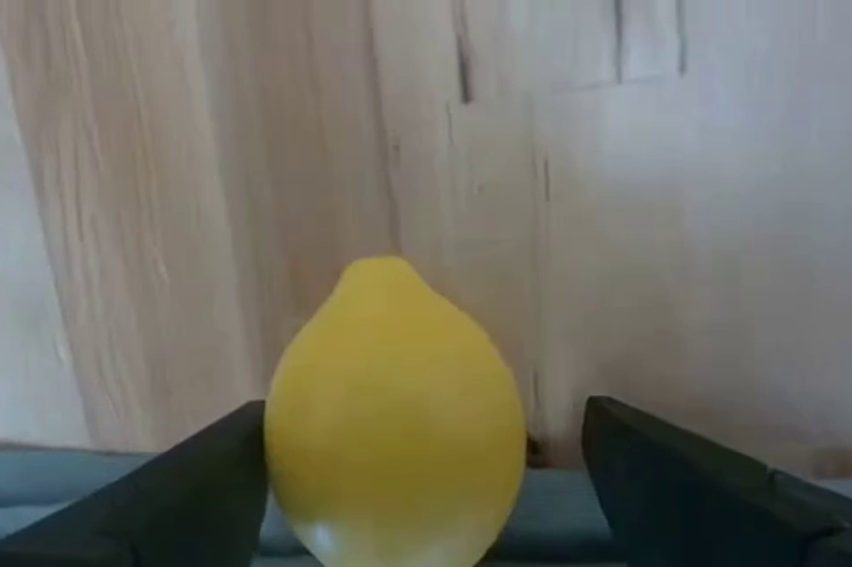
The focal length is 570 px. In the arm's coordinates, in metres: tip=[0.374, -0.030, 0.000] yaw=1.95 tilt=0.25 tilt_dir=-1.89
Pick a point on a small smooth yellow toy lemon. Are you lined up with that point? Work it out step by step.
Small smooth yellow toy lemon: pixel (396, 430)
Where the gripper would land: (431, 418)
Error right in the picture ≈ -0.003 m
Error up in the picture ≈ 0.006 m (as if seen from straight overhead; perspective puts the point's pixel below the landing spot)
Picture right, in the arm's axes = (cos(yaw), sin(yaw)) = (cos(1.95), sin(1.95)) = (-0.370, 0.929)
Picture up, in the arm's axes = (-sin(yaw), cos(yaw)) = (-0.929, -0.370)
Move = error right × picture right + error up × picture up = -0.003 × (-0.370, 0.929) + 0.006 × (-0.929, -0.370) = (-0.004, -0.005) m
Target = tip + move = (0.374, -0.030) + (-0.004, -0.005) = (0.370, -0.035) m
Length of the move = √((-0.004)² + (-0.005)²) = 0.006 m
Lined up (within 0.02 m)? 0.006 < 0.02, so yes
